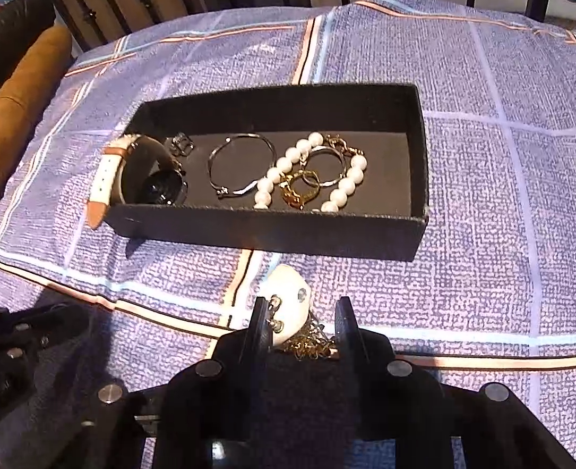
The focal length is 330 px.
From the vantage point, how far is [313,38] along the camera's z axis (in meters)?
0.27

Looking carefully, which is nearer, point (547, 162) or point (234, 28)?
point (547, 162)

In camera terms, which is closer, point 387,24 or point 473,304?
point 473,304

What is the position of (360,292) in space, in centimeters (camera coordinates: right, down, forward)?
(3.7, 3.0, 16.2)

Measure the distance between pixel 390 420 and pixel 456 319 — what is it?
0.314ft

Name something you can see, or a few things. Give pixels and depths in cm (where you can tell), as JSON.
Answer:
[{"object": "black tray", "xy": [270, 232], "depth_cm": 16.4}, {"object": "gold chain", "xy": [310, 346]}, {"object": "white card", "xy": [289, 299], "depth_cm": 13.1}]

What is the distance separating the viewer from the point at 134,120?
215mm

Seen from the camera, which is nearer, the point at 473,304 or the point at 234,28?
the point at 473,304

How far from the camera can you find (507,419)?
0.05 metres

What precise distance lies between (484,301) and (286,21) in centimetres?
34.0

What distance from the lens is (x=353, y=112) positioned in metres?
0.20

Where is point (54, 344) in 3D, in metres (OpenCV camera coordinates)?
(-0.119, 0.057, 0.128)

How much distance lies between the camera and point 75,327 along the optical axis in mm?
151

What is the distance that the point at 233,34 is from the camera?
316 millimetres

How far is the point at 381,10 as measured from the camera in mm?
270

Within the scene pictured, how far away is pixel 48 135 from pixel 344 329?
417 mm

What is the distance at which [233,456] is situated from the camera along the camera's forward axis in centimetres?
13.0

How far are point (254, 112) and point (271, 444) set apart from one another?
20.2cm
